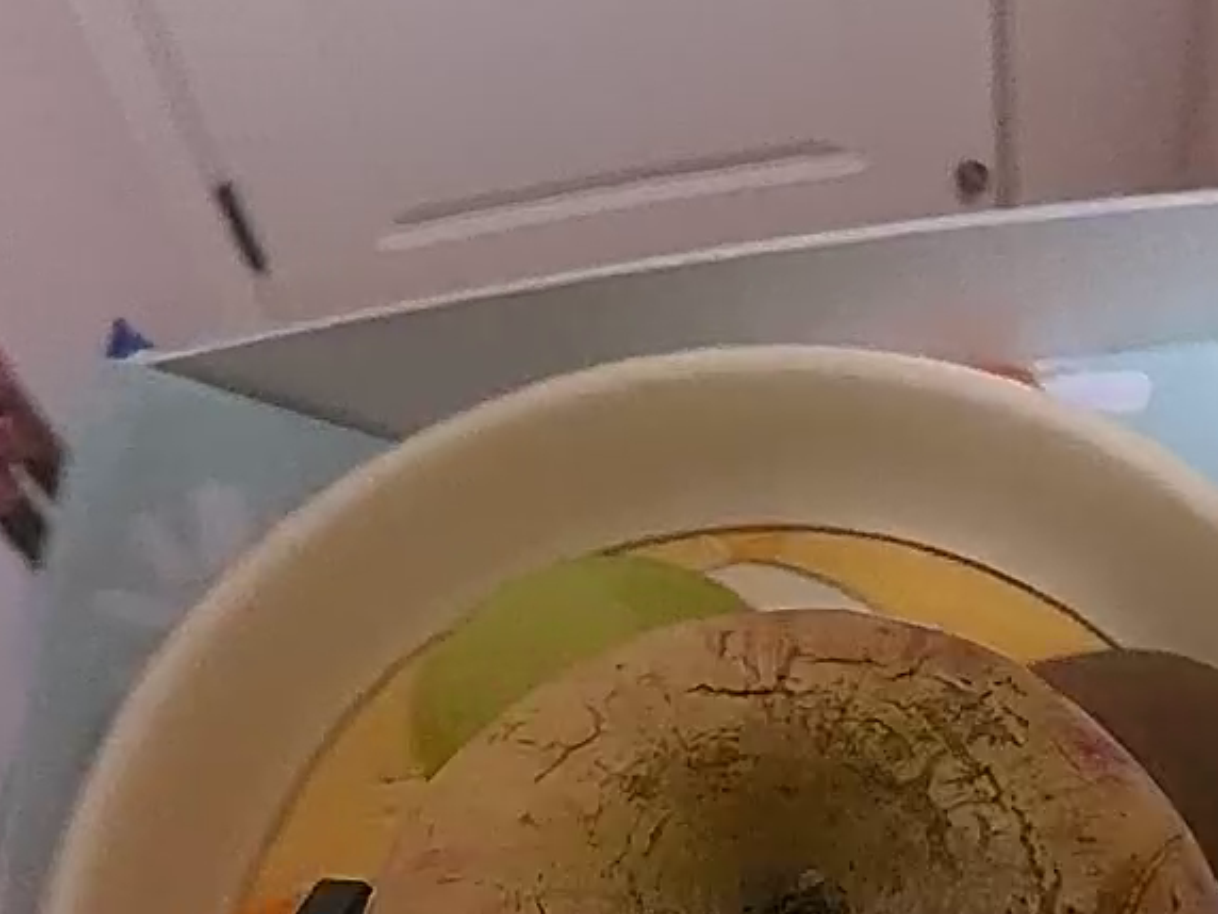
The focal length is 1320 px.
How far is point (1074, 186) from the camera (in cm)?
126.6
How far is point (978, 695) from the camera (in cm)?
9.9
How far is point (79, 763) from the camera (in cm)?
18.4
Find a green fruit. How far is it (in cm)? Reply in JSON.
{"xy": [552, 618], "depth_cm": 16.8}
